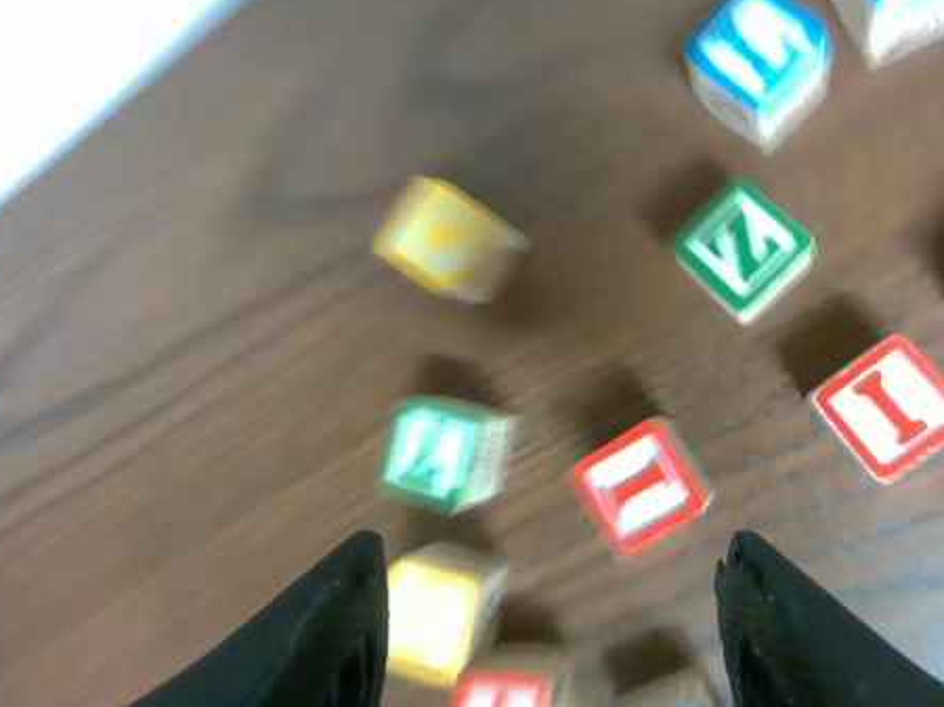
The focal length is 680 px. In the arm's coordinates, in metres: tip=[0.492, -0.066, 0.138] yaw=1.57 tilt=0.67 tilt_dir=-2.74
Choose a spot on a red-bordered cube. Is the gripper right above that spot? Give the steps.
Red-bordered cube: pixel (640, 487)
Where the gripper would land: (651, 502)
Offset right in the image ≈ -0.003 m
Offset up in the image ≈ 0.004 m
Image right, in the arm's axes = (cos(yaw), sin(yaw)) = (cos(1.57), sin(1.57)) = (0.001, 1.000)
Image up, in the arm's axes = (-sin(yaw), cos(yaw)) = (-1.000, 0.001)
Move = offset right × image right + offset up × image up = -0.003 × (0.001, 1.000) + 0.004 × (-1.000, 0.001) = (-0.004, -0.003) m
New position = tip + move = (0.492, -0.066) + (-0.004, -0.003) = (0.488, -0.069) m
Distance to move = √((-0.004)² + (-0.003)²) = 0.005 m
Lined up (within 0.02 m)? 0.005 < 0.02, so yes
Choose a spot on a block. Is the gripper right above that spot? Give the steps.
Block: pixel (888, 403)
Where the gripper would land: (651, 502)
Offset right in the image ≈ 0.064 m
Offset up in the image ≈ 0.028 m
Image right, in the arm's axes = (cos(yaw), sin(yaw)) = (cos(1.57), sin(1.57)) = (0.001, 1.000)
Image up, in the arm's axes = (-sin(yaw), cos(yaw)) = (-1.000, 0.001)
Move = offset right × image right + offset up × image up = 0.064 × (0.001, 1.000) + 0.028 × (-1.000, 0.001) = (-0.028, 0.064) m
New position = tip + move = (0.492, -0.066) + (-0.028, 0.064) = (0.464, -0.002) m
Distance to move = √((-0.028)² + 0.064²) = 0.070 m
Lined up (within 0.02 m)? 0.070 ≥ 0.02, so no
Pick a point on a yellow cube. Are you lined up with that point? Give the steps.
Yellow cube: pixel (445, 242)
Where the gripper would land: (651, 502)
Offset right in the image ≈ -0.066 m
Offset up in the image ≈ 0.081 m
Image right, in the arm's axes = (cos(yaw), sin(yaw)) = (cos(1.57), sin(1.57)) = (0.001, 1.000)
Image up, in the arm's axes = (-sin(yaw), cos(yaw)) = (-1.000, 0.001)
Move = offset right × image right + offset up × image up = -0.066 × (0.001, 1.000) + 0.081 × (-1.000, 0.001) = (-0.081, -0.066) m
New position = tip + move = (0.492, -0.066) + (-0.081, -0.066) = (0.411, -0.132) m
Distance to move = √((-0.081)² + (-0.066)²) = 0.104 m
Lined up (within 0.02 m)? 0.104 ≥ 0.02, so no
